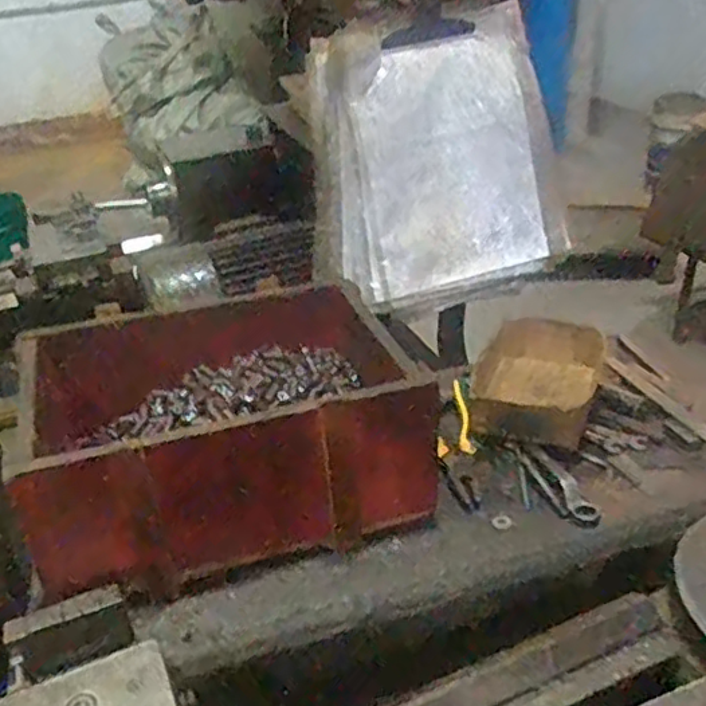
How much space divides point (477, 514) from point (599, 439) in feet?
0.573

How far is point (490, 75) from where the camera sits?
2.800ft

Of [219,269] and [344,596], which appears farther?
[219,269]

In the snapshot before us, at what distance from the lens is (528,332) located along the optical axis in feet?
2.993

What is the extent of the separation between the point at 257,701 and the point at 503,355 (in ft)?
1.672

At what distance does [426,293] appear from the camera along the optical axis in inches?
36.44

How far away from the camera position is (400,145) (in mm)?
863

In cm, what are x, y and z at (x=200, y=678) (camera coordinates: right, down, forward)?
(-12.5, 26.7, 61.2)

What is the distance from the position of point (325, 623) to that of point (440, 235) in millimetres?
476

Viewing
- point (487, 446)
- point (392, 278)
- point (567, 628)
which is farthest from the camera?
point (392, 278)

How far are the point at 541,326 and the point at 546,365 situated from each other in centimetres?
4.7

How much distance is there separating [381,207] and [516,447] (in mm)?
315

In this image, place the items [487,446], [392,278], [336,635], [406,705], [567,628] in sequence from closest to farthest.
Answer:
1. [406,705]
2. [567,628]
3. [336,635]
4. [487,446]
5. [392,278]

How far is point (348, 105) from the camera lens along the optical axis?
825 mm

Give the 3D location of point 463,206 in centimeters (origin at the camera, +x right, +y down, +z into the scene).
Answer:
(13.5, -17.9, 91.4)

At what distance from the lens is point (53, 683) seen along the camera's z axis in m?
0.485

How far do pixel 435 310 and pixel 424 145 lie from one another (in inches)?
7.93

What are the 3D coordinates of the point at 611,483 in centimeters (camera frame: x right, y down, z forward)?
(26.0, 13.2, 76.1)

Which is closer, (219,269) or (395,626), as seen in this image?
(395,626)

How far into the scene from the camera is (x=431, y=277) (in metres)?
0.922

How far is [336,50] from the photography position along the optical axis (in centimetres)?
79.6

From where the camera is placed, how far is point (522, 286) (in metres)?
0.971

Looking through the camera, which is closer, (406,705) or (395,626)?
(406,705)
